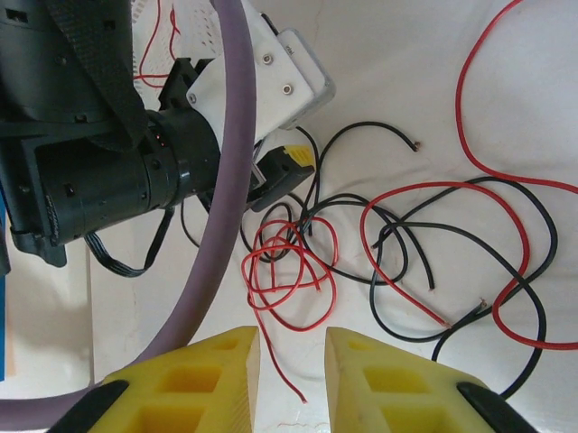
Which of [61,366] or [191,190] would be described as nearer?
[191,190]

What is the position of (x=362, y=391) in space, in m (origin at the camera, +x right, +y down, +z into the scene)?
(0.013, 0.031, 0.062)

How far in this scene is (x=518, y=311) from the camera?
0.212m

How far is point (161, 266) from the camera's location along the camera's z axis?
514 mm

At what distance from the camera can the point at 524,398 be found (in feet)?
0.686

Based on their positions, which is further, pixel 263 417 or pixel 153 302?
pixel 153 302

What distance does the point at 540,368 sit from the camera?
204 millimetres

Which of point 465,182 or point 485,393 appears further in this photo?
point 465,182

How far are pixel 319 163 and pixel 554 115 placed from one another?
0.561 feet

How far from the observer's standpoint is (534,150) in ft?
0.688

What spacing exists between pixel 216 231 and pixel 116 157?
131 millimetres

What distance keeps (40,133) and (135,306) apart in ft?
1.576

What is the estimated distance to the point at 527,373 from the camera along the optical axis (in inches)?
8.02

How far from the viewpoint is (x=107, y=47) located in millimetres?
138

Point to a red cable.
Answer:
(301, 253)

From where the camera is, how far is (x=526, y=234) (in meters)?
0.211

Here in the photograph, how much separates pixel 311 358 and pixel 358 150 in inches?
7.44

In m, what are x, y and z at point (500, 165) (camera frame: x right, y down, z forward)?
(0.134, -0.032, 0.222)
